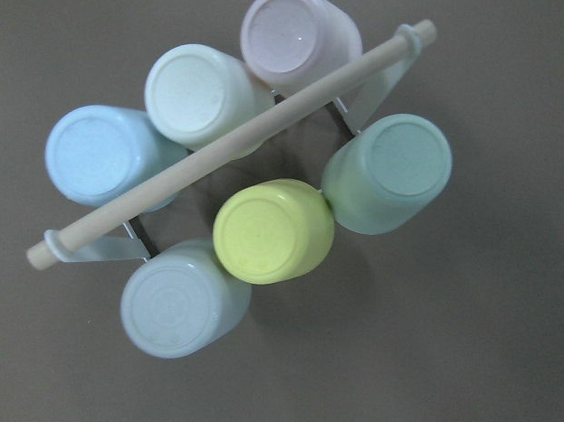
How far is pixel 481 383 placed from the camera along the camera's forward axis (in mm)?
390

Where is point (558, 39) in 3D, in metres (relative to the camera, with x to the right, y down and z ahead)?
(0.282, -0.176, 0.428)

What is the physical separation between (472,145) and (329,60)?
222mm

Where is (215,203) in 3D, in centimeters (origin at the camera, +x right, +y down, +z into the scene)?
(-6.2, -0.7, 39.8)

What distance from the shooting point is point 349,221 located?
296 millimetres

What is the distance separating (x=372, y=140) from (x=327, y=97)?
1.46 inches

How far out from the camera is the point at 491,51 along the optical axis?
0.425 meters

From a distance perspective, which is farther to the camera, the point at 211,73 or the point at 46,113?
the point at 46,113

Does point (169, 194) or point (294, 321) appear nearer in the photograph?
point (169, 194)

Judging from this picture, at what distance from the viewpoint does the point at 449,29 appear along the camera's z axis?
0.425 meters

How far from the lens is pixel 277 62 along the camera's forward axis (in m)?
0.256

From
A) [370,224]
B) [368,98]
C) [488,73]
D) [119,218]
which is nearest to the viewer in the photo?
[119,218]

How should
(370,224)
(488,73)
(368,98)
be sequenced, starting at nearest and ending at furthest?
(370,224) → (368,98) → (488,73)

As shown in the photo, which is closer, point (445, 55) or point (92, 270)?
point (92, 270)

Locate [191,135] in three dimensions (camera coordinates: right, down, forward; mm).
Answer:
(-53, -45, 248)

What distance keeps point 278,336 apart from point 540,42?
0.395 metres

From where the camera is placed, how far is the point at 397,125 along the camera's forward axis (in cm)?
24.7

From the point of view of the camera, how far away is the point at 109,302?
386 mm

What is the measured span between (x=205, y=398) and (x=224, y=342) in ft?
0.174

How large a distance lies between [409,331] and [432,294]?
0.041 meters

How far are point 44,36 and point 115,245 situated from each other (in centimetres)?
24.5

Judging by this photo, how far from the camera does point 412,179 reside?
0.243 metres

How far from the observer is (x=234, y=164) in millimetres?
403
